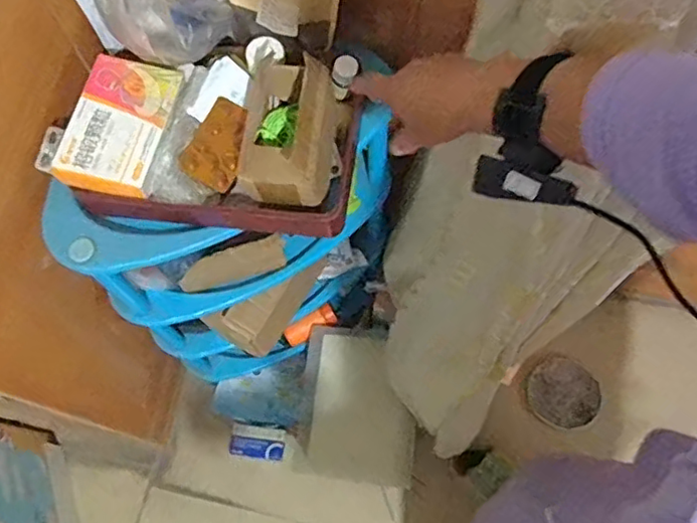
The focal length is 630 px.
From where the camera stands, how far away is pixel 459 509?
1213 millimetres

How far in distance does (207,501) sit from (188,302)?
548mm

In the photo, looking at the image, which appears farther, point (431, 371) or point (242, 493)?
point (242, 493)

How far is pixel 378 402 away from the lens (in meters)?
1.22

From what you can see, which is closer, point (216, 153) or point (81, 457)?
point (216, 153)

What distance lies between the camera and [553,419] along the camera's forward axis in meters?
1.29

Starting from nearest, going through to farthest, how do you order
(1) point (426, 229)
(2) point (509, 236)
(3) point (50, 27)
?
(3) point (50, 27) < (2) point (509, 236) < (1) point (426, 229)

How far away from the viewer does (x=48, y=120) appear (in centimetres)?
74.5

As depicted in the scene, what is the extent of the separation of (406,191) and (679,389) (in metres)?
0.66

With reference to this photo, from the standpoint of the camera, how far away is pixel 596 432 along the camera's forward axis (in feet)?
4.15

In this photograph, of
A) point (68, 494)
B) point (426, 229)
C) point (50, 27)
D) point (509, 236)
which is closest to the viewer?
point (50, 27)

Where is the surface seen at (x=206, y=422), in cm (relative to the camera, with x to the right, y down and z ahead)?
(-28.7, 32.7, 125.1)

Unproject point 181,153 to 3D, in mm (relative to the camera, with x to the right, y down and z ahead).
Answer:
(-187, -121, 692)

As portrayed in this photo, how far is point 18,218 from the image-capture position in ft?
2.55

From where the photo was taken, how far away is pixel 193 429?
124.9 centimetres

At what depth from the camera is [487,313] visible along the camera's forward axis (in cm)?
94.4

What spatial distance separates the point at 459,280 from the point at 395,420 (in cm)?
41.0

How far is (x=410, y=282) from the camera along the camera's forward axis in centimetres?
102.4

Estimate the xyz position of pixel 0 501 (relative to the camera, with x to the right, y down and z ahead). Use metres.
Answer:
(-0.563, 0.389, 0.983)

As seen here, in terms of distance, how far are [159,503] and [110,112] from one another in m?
0.86

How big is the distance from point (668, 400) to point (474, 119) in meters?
0.97

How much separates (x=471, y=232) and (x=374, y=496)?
24.41 inches

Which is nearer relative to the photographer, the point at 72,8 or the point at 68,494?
the point at 72,8
